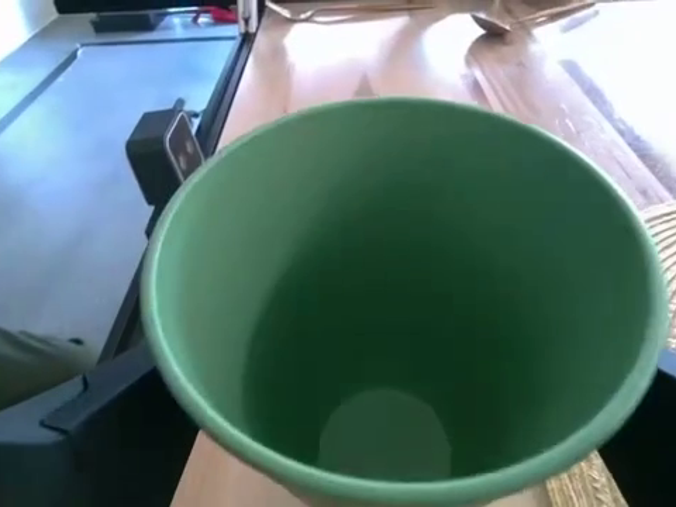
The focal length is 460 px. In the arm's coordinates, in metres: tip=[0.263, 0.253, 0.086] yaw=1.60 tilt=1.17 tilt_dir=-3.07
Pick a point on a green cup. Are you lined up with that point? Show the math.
Green cup: pixel (406, 302)
Going straight down, the gripper lands at: (400, 444)
Gap right in the picture ≈ 0.005 m
Gap up in the picture ≈ 0.024 m
Picture right, in the arm's axes = (cos(yaw), sin(yaw)) = (cos(1.60), sin(1.60)) = (-0.029, 1.000)
Picture up, in the arm's axes = (-sin(yaw), cos(yaw)) = (-1.000, -0.029)
Move = gap right * picture right + gap up * picture up = 0.005 * (-0.029, 1.000) + 0.024 * (-1.000, -0.029) = (-0.024, 0.004) m
Target = tip + move = (0.263, 0.253) + (-0.024, 0.004) = (0.239, 0.257) m
Distance to move = sqrt((-0.024)^2 + 0.004^2) = 0.024 m
Lined up (within 0.02 m)? 0.024 >= 0.02, so no
